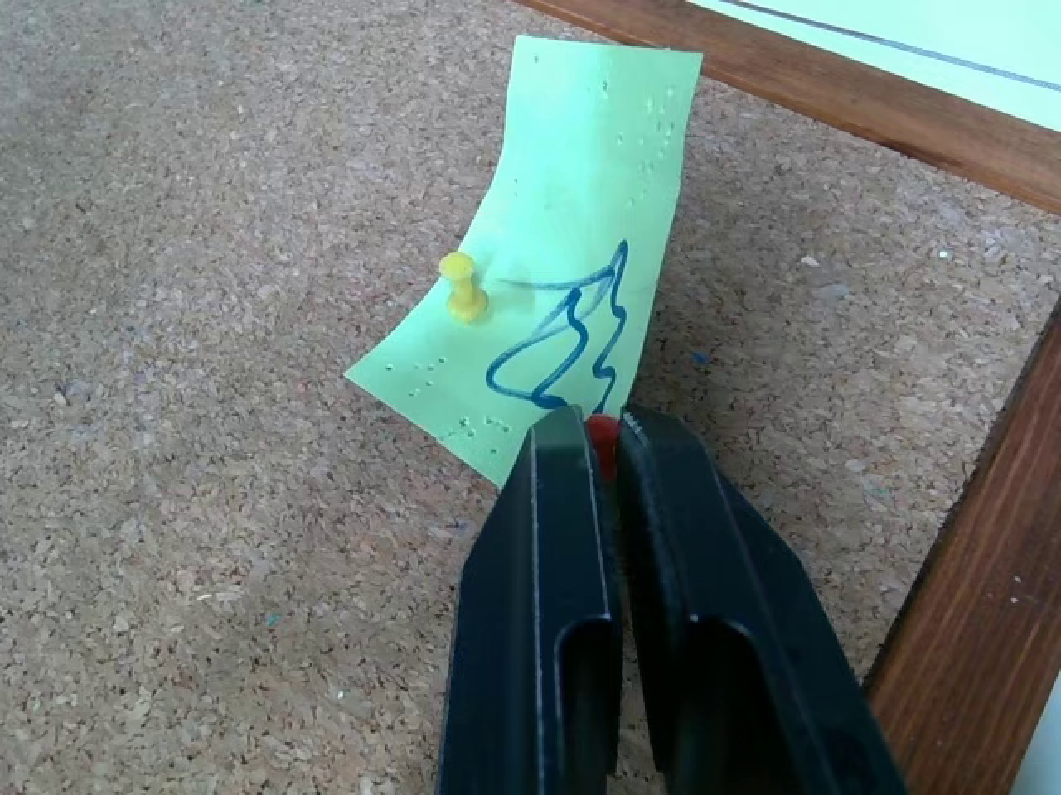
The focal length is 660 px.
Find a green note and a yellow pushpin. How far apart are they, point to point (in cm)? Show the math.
Green note: pixel (556, 249), depth ~ 12.1 cm
Yellow pushpin: pixel (465, 287), depth ~ 11.8 cm
Gap in the image plane ~ 1.8 cm
Depth gap = 12.1 - 11.8 = 0.3 cm
Total distance = sqrt(gap in the image plane**2 + depth gap**2) = sqrt(1.8**2 + 0.3**2) = 1.8 cm
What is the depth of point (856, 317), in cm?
11.7
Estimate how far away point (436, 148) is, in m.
0.146
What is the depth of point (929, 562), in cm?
9.7
